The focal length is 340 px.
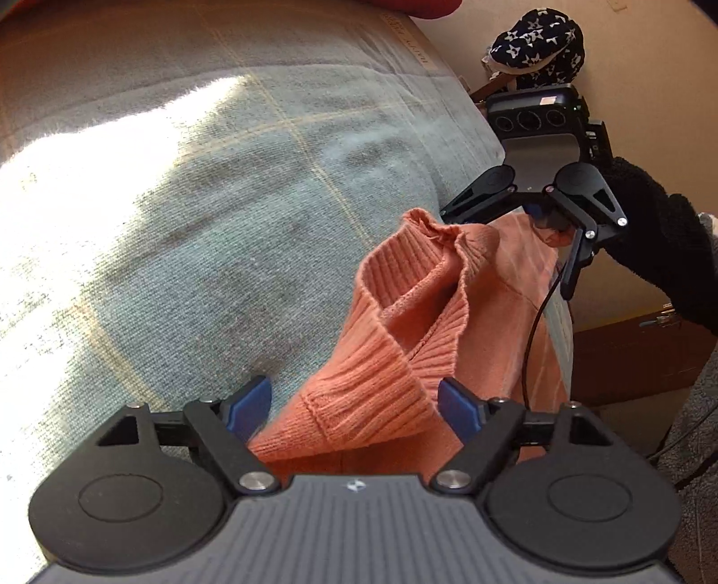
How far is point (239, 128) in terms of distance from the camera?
6.38 inches

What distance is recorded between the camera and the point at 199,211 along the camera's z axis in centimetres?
13.9

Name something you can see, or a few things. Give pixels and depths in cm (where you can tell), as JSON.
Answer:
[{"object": "orange sweater", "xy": [453, 341], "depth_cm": 16.7}, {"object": "black cable", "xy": [534, 325]}, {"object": "grey-green blanket", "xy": [215, 234], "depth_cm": 14.2}]

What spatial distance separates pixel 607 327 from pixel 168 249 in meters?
2.003

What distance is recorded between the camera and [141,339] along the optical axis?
10.9cm

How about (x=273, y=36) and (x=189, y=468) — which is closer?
(x=189, y=468)

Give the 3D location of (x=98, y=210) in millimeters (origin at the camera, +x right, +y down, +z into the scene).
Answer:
(-108, -39, 104)

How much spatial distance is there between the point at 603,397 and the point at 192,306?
2068 millimetres

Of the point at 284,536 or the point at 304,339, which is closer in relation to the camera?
the point at 284,536

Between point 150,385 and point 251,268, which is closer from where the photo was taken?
point 150,385

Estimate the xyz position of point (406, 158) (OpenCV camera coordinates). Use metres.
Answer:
(0.044, -0.127, 0.269)

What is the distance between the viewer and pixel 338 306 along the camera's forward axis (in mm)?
182

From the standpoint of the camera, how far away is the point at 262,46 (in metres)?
0.187

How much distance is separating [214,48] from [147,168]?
11.3 cm

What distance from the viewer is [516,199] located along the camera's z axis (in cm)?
25.3

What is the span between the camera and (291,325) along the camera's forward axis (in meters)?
0.160

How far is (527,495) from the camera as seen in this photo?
0.159 ft

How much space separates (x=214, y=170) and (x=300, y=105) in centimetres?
9.4
